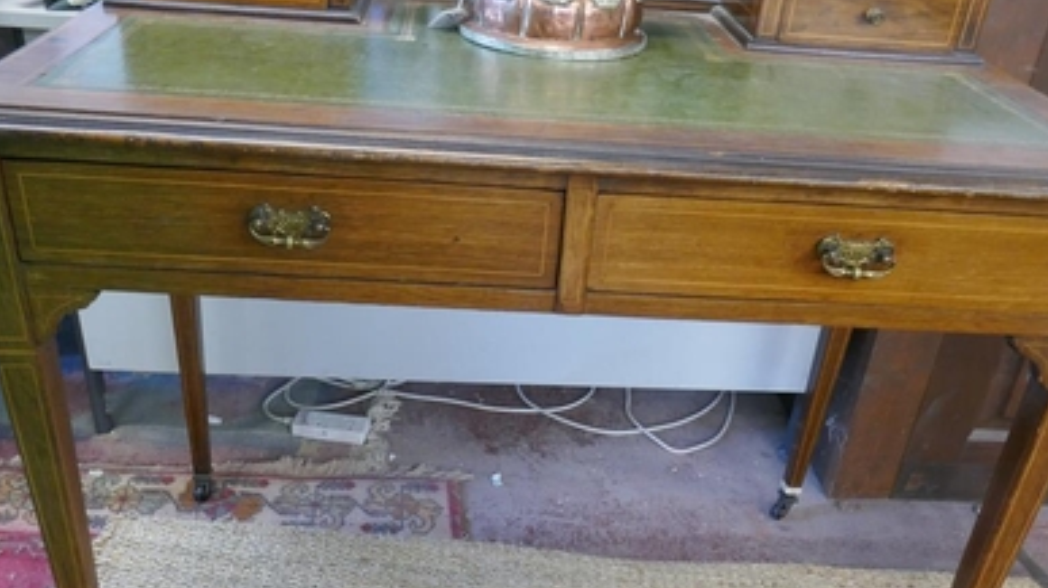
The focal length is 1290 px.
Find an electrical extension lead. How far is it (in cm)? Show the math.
Location: (513, 410)
Edges: (269, 394), (729, 426)
Size in pixels = sqrt((729 - 269)**2 + (426 - 394)**2) = 461 px
Actual size ~ 68.2 cm
Depth = focal length * actual size / size in pixels = 1290 * 68.2 / 461 = 190.8 cm
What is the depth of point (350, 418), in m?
1.81
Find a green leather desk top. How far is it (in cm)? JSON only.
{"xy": [540, 85], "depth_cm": 109.3}
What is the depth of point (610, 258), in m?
1.00
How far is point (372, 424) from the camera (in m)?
1.82
